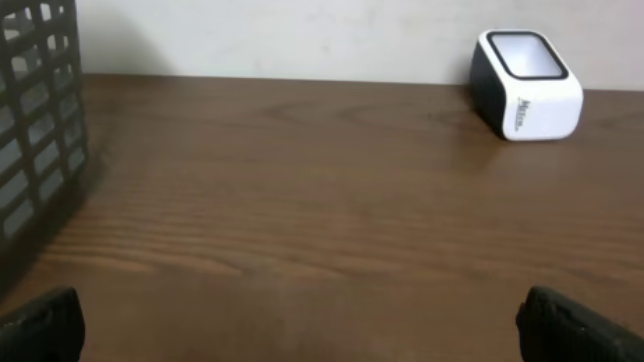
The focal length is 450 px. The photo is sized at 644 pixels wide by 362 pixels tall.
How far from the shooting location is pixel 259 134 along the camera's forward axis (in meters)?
0.472

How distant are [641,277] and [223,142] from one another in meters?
0.365

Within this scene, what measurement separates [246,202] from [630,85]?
549 millimetres

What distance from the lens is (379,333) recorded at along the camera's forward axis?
287 mm

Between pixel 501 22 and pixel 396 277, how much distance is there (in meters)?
0.384

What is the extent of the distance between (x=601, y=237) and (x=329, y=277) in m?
0.225

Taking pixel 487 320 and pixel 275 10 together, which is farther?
pixel 275 10

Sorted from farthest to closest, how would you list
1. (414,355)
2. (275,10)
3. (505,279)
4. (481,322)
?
1. (275,10)
2. (505,279)
3. (481,322)
4. (414,355)

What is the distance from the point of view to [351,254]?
34.0 centimetres

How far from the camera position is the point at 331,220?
367mm

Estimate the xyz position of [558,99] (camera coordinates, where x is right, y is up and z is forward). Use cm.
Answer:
(23.5, 8.2, 45.9)

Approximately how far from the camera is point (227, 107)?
1.691ft

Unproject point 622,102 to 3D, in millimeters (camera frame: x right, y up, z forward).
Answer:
(385, 102, 592)

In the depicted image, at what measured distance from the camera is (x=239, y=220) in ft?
1.179

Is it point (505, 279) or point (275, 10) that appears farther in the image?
point (275, 10)

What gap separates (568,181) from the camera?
1.427 ft

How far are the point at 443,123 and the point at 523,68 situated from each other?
0.098 meters

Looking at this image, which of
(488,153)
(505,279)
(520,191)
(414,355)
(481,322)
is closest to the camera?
(414,355)

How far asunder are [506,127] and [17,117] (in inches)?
16.93

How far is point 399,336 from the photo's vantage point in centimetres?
28.6

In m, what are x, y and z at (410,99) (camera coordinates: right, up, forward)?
(0.108, 0.101, 0.558)

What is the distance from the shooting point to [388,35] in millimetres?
554

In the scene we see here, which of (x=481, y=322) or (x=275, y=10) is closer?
(x=481, y=322)
